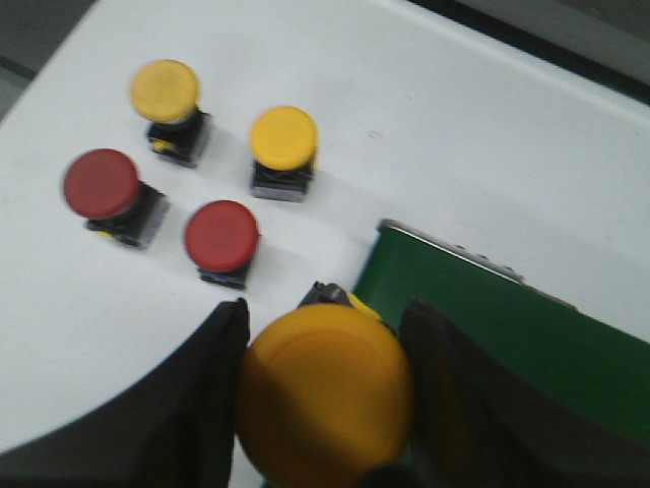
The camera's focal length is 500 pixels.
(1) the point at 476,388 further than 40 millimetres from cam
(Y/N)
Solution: Y
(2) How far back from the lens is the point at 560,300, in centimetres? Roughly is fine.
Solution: about 27 centimetres
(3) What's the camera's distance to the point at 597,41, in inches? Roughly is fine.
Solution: about 14 inches
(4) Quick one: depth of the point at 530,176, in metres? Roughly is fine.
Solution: about 0.36 metres
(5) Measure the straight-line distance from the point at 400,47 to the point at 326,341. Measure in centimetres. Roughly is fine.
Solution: about 32 centimetres
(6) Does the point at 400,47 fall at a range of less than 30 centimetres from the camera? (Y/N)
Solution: N
